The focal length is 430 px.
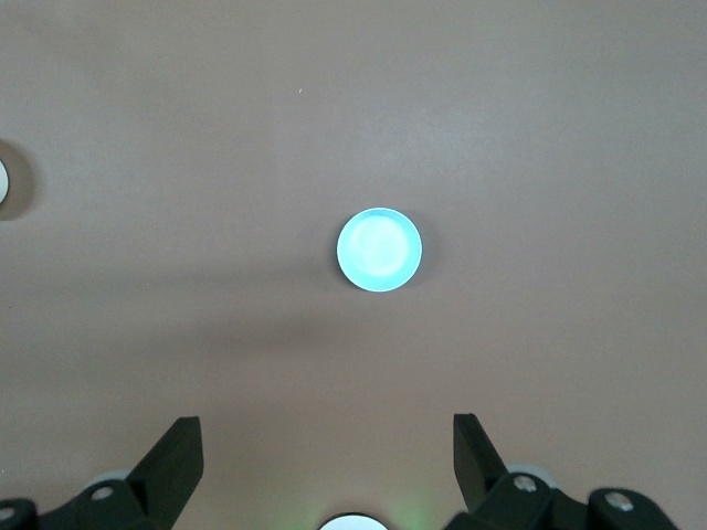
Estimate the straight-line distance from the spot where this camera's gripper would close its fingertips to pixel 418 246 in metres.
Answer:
0.470

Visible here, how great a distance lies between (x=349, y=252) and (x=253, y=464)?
40.2 centimetres

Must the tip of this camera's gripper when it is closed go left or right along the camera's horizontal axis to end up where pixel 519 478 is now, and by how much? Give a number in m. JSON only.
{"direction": "right", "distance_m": 0.051}

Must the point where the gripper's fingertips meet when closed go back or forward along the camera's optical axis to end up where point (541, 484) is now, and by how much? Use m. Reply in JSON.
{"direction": "back", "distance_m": 0.061}

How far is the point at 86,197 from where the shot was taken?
25.09 inches

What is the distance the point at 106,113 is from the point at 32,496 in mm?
663

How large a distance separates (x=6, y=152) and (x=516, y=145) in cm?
74.8

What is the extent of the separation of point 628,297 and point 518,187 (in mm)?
246

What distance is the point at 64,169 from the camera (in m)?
0.630

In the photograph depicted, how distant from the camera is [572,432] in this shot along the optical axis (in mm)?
697

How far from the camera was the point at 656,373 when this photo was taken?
0.675 meters

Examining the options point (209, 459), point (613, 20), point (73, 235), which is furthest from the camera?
point (209, 459)

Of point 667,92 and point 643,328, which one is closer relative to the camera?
point 667,92

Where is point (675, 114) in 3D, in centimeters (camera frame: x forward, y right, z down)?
(60.1, 45.3, -21.7)

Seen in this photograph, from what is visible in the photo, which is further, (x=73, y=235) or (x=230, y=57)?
(x=73, y=235)

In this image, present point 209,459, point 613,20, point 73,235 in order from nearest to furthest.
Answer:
1. point 613,20
2. point 73,235
3. point 209,459

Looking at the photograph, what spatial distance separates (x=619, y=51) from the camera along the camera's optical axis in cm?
58.7

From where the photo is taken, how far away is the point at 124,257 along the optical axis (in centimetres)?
65.4

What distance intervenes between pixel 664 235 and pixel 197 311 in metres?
0.721

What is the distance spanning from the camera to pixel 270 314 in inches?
26.26

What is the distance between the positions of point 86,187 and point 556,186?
0.697m

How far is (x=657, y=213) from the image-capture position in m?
0.628

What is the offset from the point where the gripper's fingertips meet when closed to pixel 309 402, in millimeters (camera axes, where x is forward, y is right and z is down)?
(531, -65, 161)

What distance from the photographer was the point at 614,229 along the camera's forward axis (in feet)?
2.079

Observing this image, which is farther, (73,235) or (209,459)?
(209,459)

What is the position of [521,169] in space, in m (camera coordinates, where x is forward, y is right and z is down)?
(0.620, 0.241, -0.142)

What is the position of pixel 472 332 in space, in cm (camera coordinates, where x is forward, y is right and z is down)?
(66.8, 18.1, 10.4)
